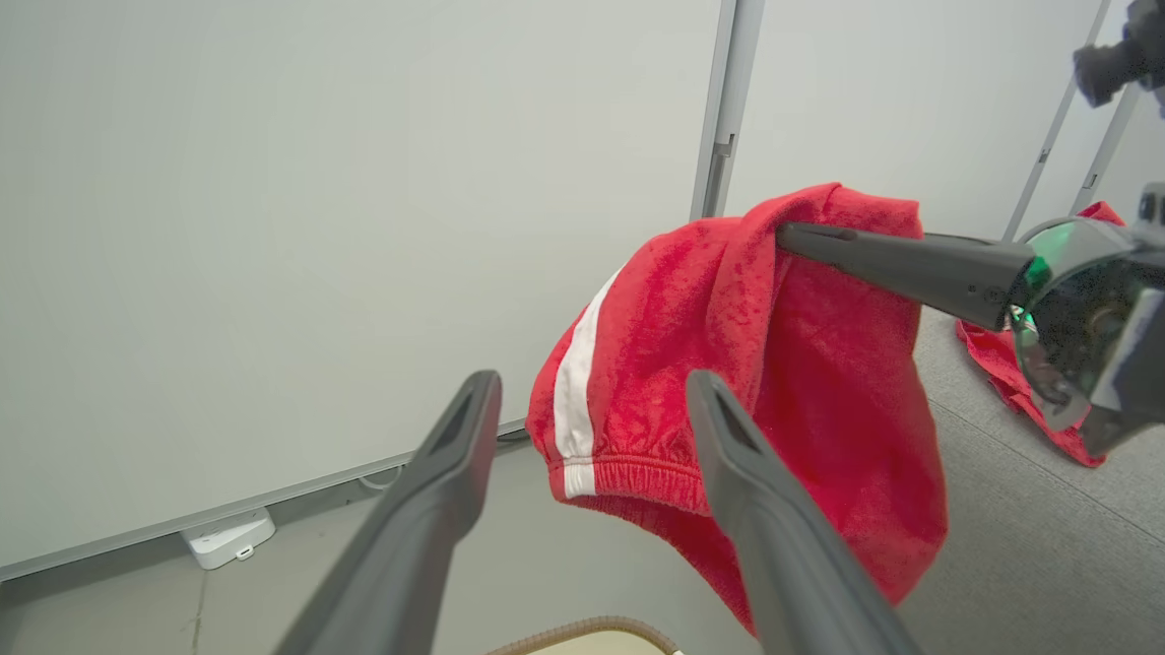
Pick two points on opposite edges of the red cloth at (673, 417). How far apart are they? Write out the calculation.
True size ≈ 16.4 cm
Edge pixels: (529, 430), (924, 395)
Size in pixels = √((924 − 529)² + (430 − 395)²) = 397 px
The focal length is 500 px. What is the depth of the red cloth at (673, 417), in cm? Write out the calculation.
Distance from the camera = focal length × true size / size in pixels = 500 × 16.4 / 397 = 20.7 cm
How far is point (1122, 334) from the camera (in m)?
0.107
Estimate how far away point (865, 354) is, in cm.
18.3
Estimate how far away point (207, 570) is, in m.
0.610
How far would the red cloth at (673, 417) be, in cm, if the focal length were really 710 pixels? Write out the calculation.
Distance from the camera = focal length × true size / size in pixels = 710 × 16.4 / 397 = 29.3 cm
